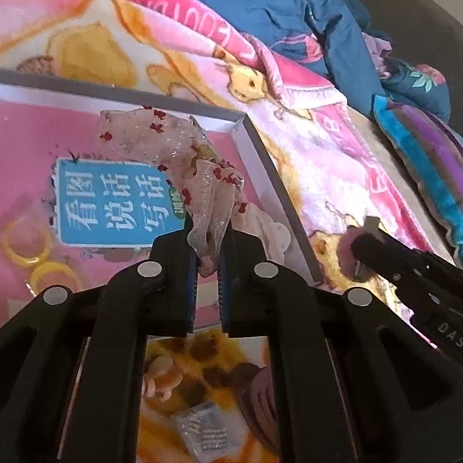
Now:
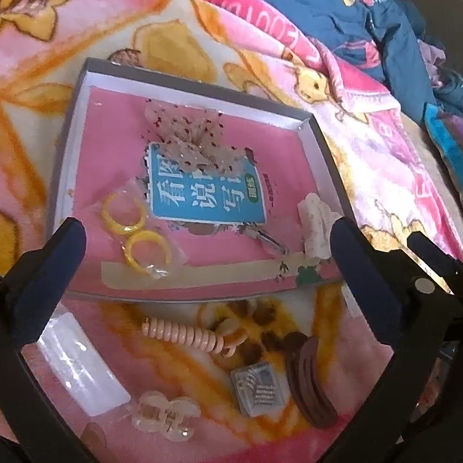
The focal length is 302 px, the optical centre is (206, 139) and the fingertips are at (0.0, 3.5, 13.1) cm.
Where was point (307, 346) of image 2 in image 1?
[259, 377]
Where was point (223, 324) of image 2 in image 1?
[155, 364]
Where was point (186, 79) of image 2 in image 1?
[102, 84]
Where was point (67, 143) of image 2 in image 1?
out of view
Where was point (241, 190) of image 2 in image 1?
[164, 206]
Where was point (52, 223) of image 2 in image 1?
out of view
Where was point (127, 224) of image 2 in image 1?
[28, 255]
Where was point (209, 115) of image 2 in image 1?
[126, 123]
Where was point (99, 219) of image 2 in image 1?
[1, 250]
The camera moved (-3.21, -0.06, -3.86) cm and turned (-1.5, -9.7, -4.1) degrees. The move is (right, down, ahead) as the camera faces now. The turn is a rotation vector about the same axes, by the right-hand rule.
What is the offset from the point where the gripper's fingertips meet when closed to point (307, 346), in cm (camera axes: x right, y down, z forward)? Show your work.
In image 1: (259, 377)
Lens distortion: too large to triangulate
Estimated depth ≈ 20.1 cm
Right of the camera ≈ 8.5 cm
Down from the camera ≈ 17.5 cm
Offset = (right, down, depth) − fingertips = (8.5, 17.5, 20.1) − (0.0, 3.5, 13.1) = (8.5, 14.0, 7.0) cm
Between the fingers? no
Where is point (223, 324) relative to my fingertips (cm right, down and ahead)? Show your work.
In image 1: (155, 364)
Lens distortion: too large to triangulate
Estimated depth ≈ 21.3 cm
Right of the camera ≈ 1.4 cm
Down from the camera ≈ 15.1 cm
Offset = (right, down, depth) − fingertips = (1.4, 15.1, 21.3) − (0.0, 3.5, 13.1) = (1.4, 11.6, 8.2) cm
Between the fingers? no
